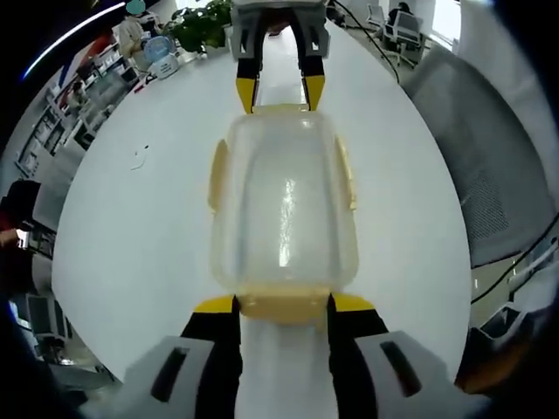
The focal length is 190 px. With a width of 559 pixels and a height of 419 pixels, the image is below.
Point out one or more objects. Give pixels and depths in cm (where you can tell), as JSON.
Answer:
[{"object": "large round white table", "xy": [132, 227], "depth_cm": 23.7}, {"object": "yellow end latch", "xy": [285, 305], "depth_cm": 11.3}, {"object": "clear rectangular plastic food container", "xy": [285, 205]}, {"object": "grey mesh-backed office chair", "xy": [489, 157]}, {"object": "green potted plant", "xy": [200, 22]}]

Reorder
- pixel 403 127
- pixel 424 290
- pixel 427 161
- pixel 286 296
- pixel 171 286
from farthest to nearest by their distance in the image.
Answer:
1. pixel 403 127
2. pixel 427 161
3. pixel 171 286
4. pixel 424 290
5. pixel 286 296

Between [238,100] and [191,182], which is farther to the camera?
[238,100]

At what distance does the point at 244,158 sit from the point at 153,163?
244 mm

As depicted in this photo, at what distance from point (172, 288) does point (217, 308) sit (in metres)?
0.159

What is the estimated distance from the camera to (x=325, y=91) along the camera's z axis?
0.309 m

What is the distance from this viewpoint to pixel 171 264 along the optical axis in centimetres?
20.5

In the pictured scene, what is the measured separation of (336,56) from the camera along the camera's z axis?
39.4 centimetres

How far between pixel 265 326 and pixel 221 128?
307 mm

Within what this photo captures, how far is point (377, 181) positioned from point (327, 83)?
256 mm

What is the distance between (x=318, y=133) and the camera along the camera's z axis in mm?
184

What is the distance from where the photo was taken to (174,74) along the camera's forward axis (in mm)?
505

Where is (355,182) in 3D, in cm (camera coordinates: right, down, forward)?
(9.2, -3.5, 22.2)

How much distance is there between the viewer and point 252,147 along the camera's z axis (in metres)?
0.181

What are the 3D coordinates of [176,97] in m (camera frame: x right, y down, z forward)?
(-0.301, -0.317, 0.389)

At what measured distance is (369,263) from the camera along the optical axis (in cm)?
18.2

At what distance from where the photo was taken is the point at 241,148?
0.180 meters

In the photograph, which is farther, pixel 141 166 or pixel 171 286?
pixel 141 166
